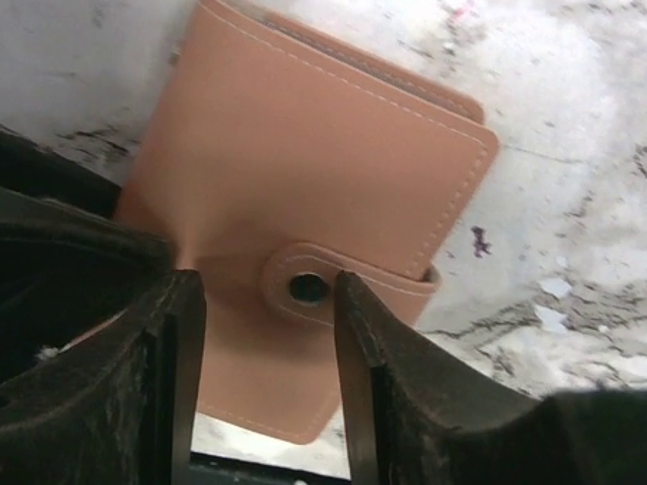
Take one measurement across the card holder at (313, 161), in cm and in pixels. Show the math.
Actual size ≈ 7.9 cm
Opposite edges: (133, 166), (430, 296)
Size in the image = √((430 - 133)² + (296 - 166)²) = 324 px
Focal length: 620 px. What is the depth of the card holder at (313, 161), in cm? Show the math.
Depth = focal length × actual size / size in the image = 620 × 7.9 / 324 = 15.1 cm
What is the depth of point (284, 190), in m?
0.144
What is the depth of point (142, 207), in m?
0.151
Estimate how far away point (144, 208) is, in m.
0.151
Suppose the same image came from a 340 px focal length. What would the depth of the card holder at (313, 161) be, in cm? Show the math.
Depth = focal length × actual size / size in the image = 340 × 7.9 / 324 = 8.3 cm
